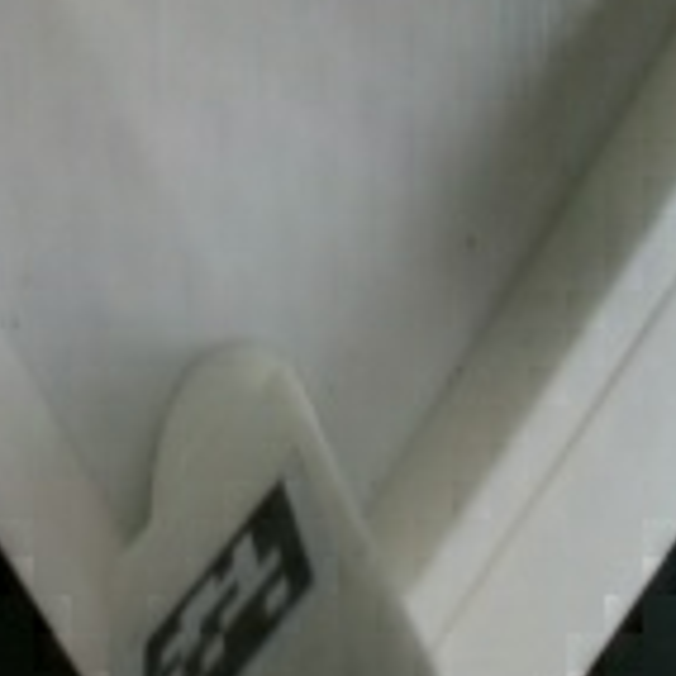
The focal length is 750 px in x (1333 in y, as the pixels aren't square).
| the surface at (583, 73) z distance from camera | 5.8 inches |
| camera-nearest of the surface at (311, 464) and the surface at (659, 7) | The surface at (311, 464) |
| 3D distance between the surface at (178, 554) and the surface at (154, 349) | 1.6 inches |
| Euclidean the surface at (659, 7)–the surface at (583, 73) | 0.6 inches |
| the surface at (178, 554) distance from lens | 4.0 inches |
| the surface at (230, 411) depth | 4.8 inches |
